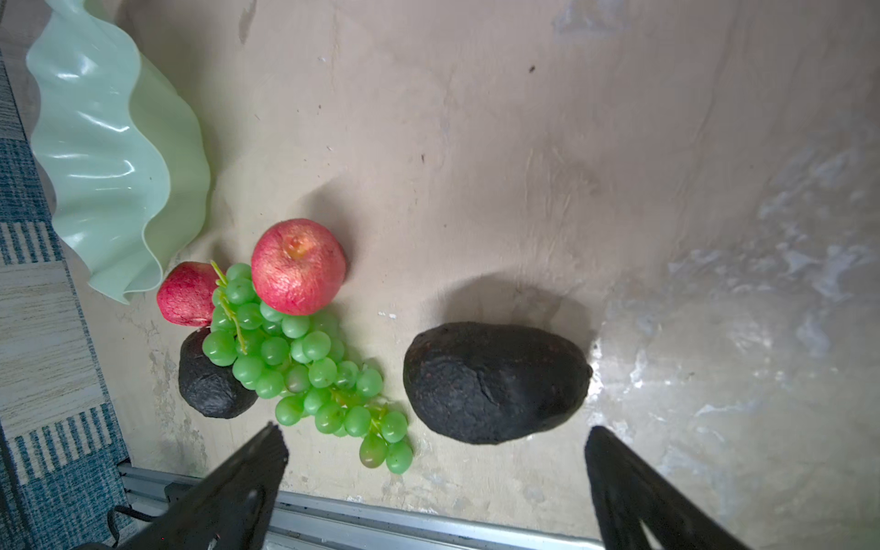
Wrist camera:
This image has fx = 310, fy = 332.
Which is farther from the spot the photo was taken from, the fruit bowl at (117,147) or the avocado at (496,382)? fruit bowl
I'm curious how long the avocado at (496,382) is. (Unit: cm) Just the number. 8.7
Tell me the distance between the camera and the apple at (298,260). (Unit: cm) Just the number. 18.2
